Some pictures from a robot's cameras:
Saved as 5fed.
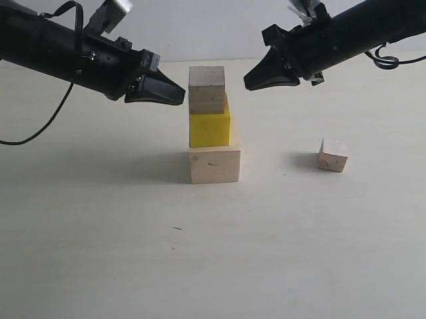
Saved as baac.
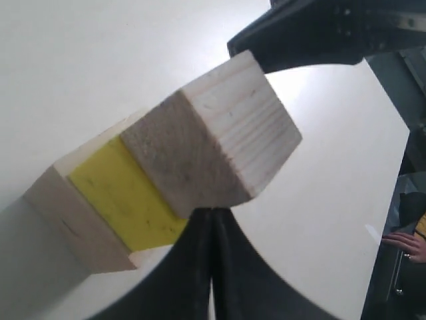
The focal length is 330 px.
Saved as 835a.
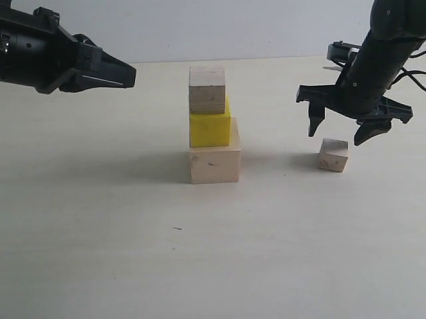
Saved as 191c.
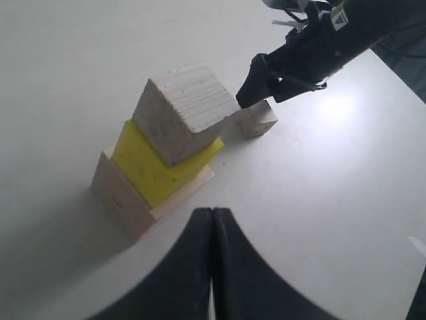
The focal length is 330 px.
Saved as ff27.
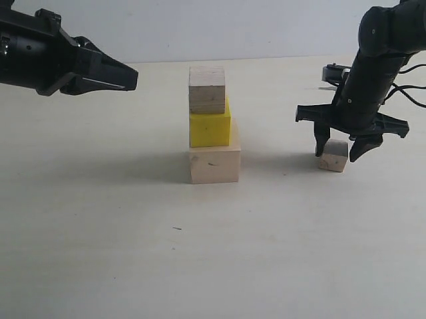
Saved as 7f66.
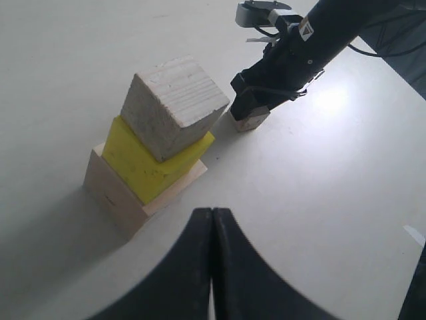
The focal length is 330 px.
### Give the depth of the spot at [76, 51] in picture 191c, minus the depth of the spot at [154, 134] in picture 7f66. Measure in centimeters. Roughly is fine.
21 centimeters

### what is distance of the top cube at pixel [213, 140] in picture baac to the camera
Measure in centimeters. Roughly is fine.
12 centimeters

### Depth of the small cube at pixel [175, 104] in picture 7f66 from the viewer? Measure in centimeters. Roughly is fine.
21 centimeters

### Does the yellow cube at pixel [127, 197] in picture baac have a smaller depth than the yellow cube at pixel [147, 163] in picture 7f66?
yes

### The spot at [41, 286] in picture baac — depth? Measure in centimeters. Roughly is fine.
23 centimeters

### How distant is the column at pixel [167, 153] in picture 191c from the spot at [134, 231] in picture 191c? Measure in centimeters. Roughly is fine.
13 centimeters

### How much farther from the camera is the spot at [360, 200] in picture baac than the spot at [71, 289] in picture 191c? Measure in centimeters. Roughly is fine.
24 centimeters

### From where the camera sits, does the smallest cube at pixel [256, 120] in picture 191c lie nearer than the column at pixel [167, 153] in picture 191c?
no

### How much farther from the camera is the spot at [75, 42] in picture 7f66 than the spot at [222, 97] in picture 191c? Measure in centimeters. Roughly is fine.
21 centimeters

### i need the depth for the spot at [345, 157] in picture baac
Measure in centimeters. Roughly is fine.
55 centimeters

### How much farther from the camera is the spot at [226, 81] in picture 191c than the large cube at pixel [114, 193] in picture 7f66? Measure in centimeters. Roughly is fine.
22 centimeters

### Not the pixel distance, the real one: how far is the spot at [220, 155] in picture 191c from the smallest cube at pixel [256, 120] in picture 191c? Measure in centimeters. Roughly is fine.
7 centimeters

